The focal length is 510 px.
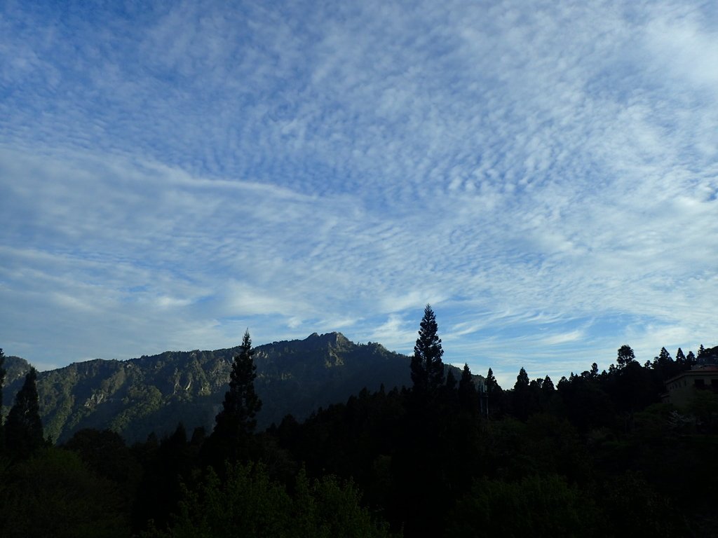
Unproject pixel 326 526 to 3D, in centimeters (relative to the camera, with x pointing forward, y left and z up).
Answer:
(2419, 156, -1230)

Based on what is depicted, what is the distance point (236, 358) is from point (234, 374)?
185cm

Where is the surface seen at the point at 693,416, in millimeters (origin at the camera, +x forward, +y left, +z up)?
(62969, -41517, -18340)

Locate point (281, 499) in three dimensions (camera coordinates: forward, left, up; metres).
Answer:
(26.97, 4.12, -12.30)

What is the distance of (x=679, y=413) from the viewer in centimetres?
6625

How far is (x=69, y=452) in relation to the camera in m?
62.7

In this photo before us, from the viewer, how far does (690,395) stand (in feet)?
249

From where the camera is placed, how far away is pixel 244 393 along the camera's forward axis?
5747cm

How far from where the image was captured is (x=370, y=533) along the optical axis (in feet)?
82.6

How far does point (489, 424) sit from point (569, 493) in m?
49.4

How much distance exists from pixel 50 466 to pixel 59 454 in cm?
1060

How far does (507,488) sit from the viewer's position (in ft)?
108

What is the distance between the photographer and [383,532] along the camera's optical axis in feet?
86.1

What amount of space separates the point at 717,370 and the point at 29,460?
93606 millimetres

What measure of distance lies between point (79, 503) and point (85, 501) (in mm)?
1513

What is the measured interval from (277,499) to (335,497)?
3.45 meters

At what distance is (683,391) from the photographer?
257 ft

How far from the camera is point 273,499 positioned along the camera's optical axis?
83.4 ft
